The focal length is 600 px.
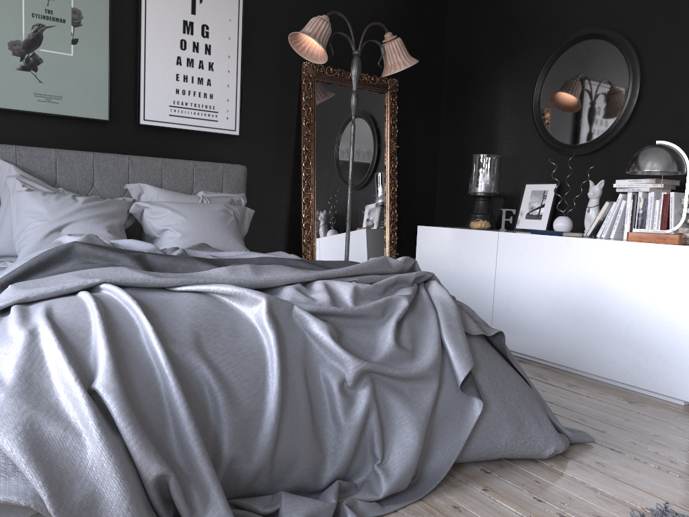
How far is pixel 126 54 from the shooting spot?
13.8 ft

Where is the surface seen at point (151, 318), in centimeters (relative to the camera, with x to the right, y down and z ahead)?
(-62, 16, 192)

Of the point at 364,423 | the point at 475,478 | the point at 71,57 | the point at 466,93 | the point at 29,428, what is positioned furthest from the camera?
the point at 466,93

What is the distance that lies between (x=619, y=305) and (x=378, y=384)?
2084 millimetres

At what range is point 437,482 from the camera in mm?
2146

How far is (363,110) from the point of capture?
208 inches

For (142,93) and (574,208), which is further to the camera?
(574,208)

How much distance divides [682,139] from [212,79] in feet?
10.9

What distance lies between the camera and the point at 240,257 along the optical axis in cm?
314

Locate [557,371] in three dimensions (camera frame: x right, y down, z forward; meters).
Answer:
(1.40, 0.66, 3.91)

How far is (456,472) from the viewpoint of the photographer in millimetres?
2308

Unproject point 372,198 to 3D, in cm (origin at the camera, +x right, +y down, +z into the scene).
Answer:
(25, -64, 535)

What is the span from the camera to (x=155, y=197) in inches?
162

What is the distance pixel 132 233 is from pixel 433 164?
9.76 feet

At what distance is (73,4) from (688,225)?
4.20 m

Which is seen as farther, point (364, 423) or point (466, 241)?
point (466, 241)

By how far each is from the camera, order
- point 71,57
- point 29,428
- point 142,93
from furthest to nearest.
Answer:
point 142,93 > point 71,57 > point 29,428

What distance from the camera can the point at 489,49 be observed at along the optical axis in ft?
17.3

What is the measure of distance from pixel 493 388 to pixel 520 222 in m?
2.77

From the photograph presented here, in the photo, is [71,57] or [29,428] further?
[71,57]

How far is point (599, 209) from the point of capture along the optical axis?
4.39 meters

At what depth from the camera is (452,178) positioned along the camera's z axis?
570cm

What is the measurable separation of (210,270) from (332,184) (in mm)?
2850
